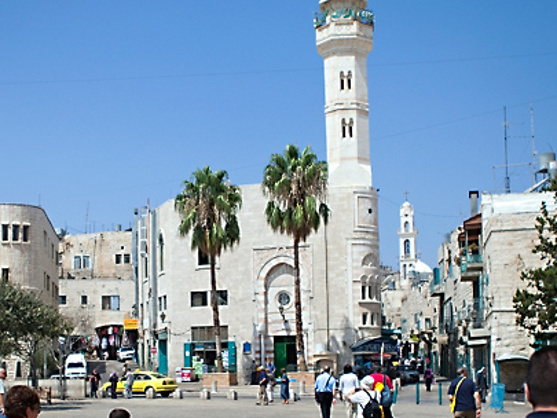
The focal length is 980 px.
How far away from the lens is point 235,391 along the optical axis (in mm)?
45049

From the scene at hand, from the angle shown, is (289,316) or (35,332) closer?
(35,332)

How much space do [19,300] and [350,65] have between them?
38.1 meters

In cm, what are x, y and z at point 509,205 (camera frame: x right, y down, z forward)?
(1338, -17, 5836)

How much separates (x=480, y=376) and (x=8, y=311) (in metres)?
22.5

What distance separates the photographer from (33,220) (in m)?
77.0

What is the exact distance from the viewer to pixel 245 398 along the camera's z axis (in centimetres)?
4647

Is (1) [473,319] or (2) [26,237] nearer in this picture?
(1) [473,319]

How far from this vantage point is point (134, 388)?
157 ft

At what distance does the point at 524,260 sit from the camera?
4898 centimetres

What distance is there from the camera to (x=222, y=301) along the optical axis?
7287 cm

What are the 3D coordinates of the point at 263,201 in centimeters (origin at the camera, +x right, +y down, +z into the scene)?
(-117, -54, 7354)

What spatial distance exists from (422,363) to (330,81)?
23950 mm

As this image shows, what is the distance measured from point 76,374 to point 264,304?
20.4 m

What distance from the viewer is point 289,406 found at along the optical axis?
123ft

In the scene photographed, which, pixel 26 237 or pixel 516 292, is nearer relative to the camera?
pixel 516 292

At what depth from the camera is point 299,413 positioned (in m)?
31.9

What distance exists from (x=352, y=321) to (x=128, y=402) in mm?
30647

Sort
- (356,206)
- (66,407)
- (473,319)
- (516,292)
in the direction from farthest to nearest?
(356,206) → (473,319) → (516,292) → (66,407)

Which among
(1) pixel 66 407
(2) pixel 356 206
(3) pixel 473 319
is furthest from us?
(2) pixel 356 206

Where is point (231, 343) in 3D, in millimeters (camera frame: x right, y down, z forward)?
(-3475, 9904, 72132)

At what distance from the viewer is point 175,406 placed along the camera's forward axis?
37257mm

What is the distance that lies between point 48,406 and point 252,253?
36.1 m
